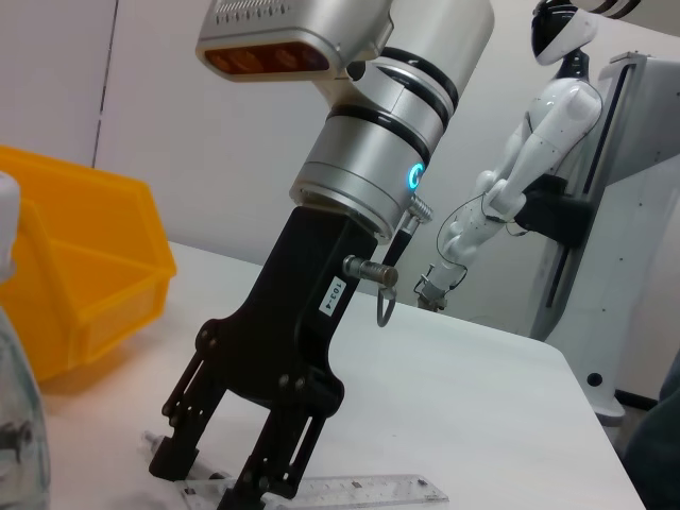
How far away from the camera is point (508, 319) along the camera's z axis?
8.418 feet

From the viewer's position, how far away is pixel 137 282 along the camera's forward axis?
0.482 m

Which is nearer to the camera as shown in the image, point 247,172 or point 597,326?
point 247,172

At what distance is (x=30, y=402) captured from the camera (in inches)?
5.92

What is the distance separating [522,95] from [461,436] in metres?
2.176

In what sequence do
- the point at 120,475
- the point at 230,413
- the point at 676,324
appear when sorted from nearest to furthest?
the point at 120,475 → the point at 230,413 → the point at 676,324

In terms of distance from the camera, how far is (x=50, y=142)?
0.718 m

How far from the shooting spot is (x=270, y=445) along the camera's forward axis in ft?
0.932

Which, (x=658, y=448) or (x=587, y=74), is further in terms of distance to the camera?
(x=587, y=74)

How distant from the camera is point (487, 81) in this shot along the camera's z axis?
7.977 feet

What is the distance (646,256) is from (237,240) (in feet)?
4.771

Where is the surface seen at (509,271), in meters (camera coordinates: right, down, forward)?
(0.688, 0.054, 2.533)

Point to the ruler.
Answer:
(351, 492)

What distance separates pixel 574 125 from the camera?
176.6 centimetres

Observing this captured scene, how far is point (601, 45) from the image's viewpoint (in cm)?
238.4

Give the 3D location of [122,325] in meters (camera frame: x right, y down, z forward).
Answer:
(-0.139, 0.045, 0.431)

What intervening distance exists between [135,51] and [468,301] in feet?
6.533

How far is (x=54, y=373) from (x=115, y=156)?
19.22 inches
